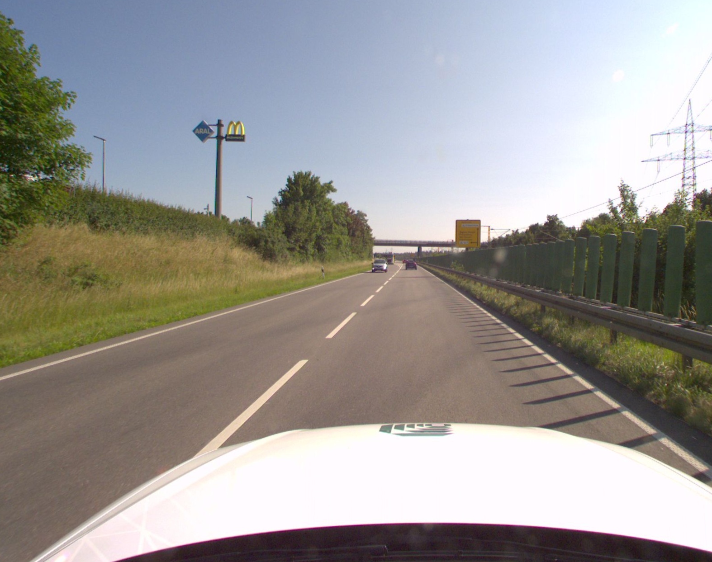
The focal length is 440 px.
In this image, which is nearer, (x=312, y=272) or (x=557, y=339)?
(x=557, y=339)

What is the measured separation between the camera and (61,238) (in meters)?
16.8

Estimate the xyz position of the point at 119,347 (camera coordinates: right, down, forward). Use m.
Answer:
(-4.08, 1.13, 8.41)

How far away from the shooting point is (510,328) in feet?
30.7

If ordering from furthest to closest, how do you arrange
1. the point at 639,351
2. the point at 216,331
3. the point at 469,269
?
the point at 469,269 → the point at 216,331 → the point at 639,351

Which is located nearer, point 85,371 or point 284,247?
point 85,371

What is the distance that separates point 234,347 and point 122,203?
700 inches

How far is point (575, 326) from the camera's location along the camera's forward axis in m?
8.79

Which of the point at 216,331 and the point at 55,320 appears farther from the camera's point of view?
the point at 55,320

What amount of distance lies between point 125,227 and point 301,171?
29167mm

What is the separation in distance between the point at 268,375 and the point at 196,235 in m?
25.0

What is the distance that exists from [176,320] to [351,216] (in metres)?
65.9

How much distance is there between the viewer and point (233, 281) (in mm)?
20112

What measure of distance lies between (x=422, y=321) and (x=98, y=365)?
6.45m

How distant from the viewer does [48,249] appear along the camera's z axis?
1553 centimetres

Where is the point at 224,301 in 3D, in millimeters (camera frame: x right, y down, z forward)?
(-4261, 655, 15367)

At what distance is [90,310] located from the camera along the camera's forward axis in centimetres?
1211

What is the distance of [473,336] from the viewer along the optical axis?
27.5 ft

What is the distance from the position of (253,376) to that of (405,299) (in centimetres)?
1072

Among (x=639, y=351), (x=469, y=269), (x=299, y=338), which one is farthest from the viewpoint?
(x=469, y=269)

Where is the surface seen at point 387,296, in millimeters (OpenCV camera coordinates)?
(1418, 602, 18096)

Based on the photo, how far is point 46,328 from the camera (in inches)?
413

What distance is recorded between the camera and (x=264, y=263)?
32101mm
